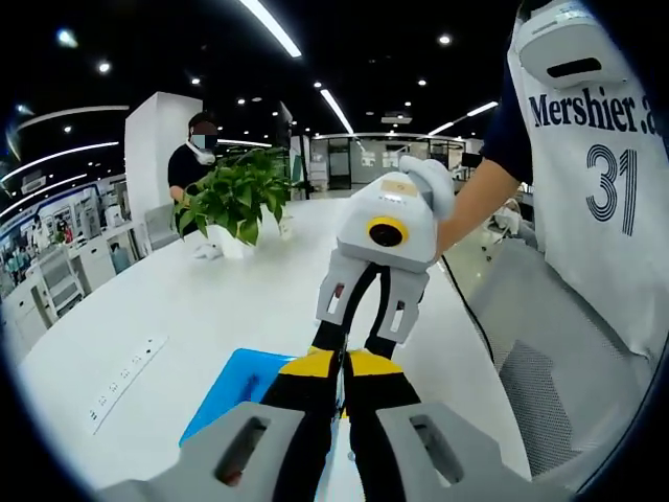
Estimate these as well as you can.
Question: camera to the container at [235, 392] distance pls
Options: 923 mm | 107 mm | 450 mm | 219 mm
Answer: 219 mm

Question: How much distance separates the camera from the point at [471, 137]?
Options: 1379 mm | 2573 mm | 4803 mm
Answer: 4803 mm

Question: Please tell me whether the point at [416, 226] or the potted plant at [235, 200] is farther from the camera.
Options: the point at [416, 226] | the potted plant at [235, 200]
Answer: the potted plant at [235, 200]

Question: I need to know which of the point at [330, 181] and the point at [225, 240] is farther from the camera.
Options: the point at [225, 240] | the point at [330, 181]
Answer: the point at [330, 181]

Question: Need to know how much deeper the point at [453, 325] is than the point at [489, 185].
Options: 41 mm | 19 mm | 88 mm
Answer: 88 mm

